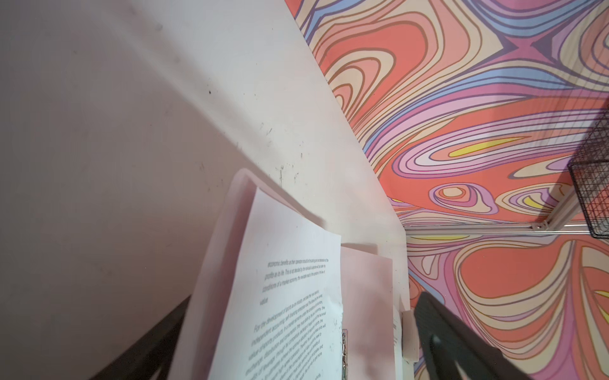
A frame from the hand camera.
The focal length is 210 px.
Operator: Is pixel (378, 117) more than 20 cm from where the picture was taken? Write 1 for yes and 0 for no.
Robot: 1
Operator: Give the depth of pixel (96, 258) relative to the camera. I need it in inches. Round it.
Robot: Pixel (96, 258) sits about 4 in away.
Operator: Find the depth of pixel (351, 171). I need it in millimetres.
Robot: About 410 mm from the camera.
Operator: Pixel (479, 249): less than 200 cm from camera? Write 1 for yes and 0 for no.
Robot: 1
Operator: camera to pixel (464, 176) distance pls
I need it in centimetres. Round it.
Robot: The camera is 60 cm from pixel (464, 176).
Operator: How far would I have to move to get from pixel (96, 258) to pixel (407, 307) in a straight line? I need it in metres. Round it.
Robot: approx 0.83 m
